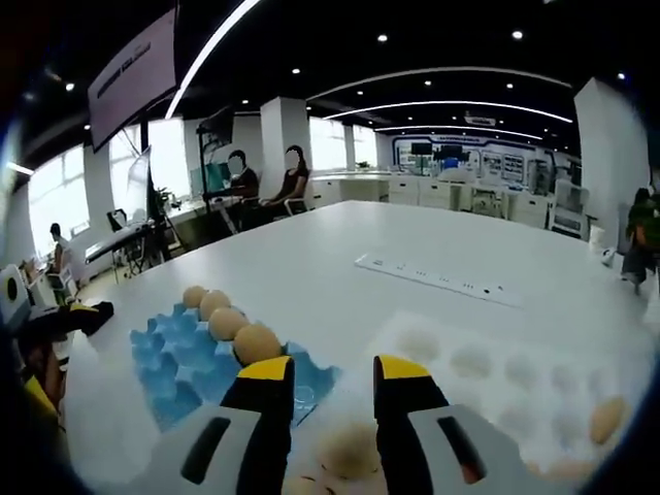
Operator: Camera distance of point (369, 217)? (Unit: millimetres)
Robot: It's about 744 mm away.
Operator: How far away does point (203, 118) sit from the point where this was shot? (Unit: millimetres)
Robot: Roughly 3454 mm.
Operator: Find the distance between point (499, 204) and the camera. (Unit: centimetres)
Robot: 420.6 cm, roughly.
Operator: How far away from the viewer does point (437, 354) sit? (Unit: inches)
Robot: The camera is 6.2 in from point (437, 354).
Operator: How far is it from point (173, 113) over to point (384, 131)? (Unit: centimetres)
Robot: Best guess: 606.1 cm.
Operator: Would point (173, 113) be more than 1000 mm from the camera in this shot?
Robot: yes
